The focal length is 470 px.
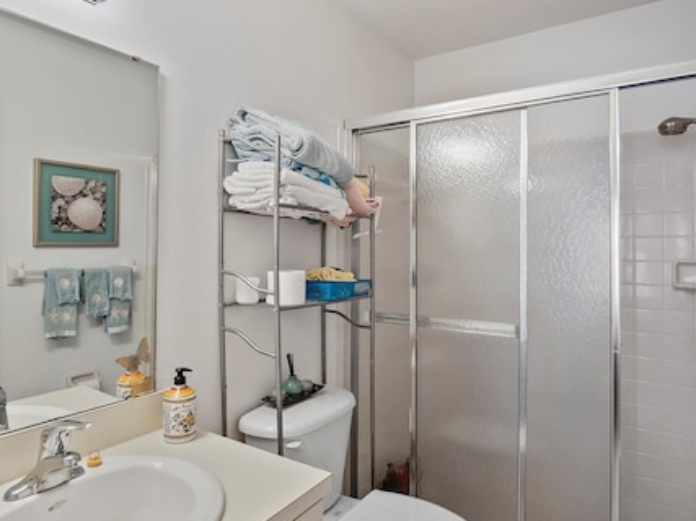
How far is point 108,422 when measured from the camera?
3.65 feet

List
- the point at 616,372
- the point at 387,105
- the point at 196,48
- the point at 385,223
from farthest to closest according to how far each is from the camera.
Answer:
1. the point at 387,105
2. the point at 385,223
3. the point at 616,372
4. the point at 196,48

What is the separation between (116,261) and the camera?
45.0 inches

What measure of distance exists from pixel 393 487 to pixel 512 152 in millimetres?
1494

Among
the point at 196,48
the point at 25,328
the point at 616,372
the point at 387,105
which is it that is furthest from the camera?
the point at 387,105

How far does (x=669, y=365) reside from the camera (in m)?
2.15

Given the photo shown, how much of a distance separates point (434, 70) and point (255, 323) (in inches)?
72.6

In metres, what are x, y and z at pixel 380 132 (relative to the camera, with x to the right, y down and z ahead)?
(0.14, -0.57, 2.08)

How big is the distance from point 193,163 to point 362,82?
1157mm

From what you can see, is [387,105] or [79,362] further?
[387,105]

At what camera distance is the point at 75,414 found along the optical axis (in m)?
1.06

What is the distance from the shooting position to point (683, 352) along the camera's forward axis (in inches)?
83.5

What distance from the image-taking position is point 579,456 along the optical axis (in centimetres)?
172

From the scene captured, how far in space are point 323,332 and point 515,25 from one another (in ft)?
5.70

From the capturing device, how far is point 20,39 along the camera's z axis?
95 centimetres

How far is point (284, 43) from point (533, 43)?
1.37 meters

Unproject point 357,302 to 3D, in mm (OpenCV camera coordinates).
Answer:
(37, 185, 2132)

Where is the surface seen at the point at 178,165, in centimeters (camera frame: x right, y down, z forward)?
(-49, -27, 131)

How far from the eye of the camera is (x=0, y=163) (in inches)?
36.3

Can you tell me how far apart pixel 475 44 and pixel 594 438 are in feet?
6.40

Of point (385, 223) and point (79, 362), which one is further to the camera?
point (385, 223)

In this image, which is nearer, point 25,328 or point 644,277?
point 25,328

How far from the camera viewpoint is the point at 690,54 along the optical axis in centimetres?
210
